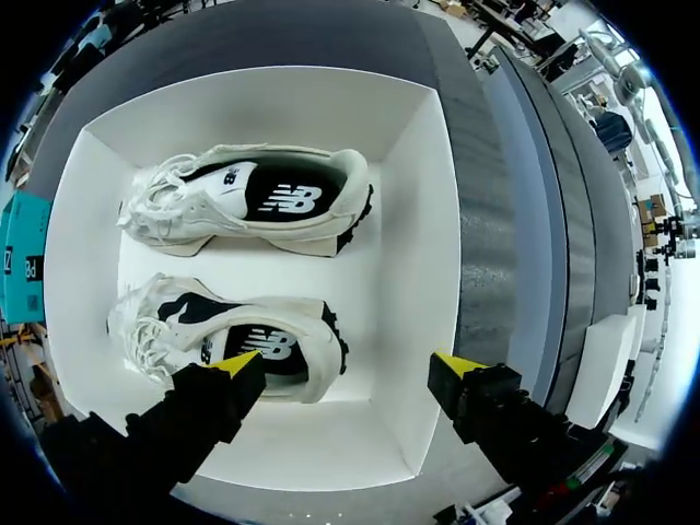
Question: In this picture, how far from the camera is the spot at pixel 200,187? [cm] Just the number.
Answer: 15.5

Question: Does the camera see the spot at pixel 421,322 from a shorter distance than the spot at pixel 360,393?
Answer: yes

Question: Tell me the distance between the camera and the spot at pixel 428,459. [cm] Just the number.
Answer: 25.7

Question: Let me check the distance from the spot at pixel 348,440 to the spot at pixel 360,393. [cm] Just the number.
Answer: 8.9

